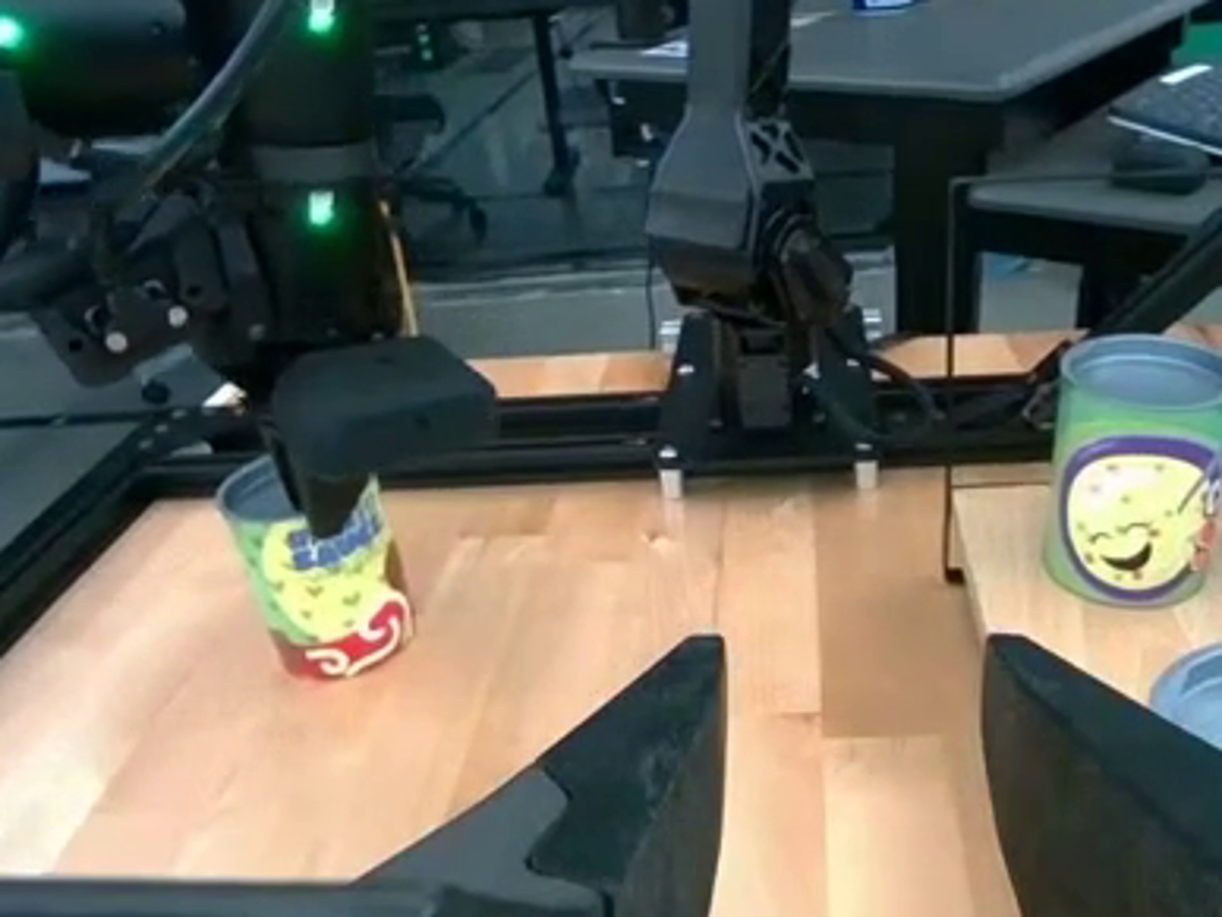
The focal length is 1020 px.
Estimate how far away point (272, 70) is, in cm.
30.8
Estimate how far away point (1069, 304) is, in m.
0.804
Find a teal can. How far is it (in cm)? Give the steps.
Pixel: (1147, 386)
Edge pixels: (1108, 603), (1161, 338)
Span in the image = √((1161 − 1108)² + (603 − 338)²) = 270 px
Real span ≈ 10.1 cm
Distance = focal length × real span / span in the image = 1020 × 10.1 / 270 = 38.2 cm
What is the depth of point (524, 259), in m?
3.421
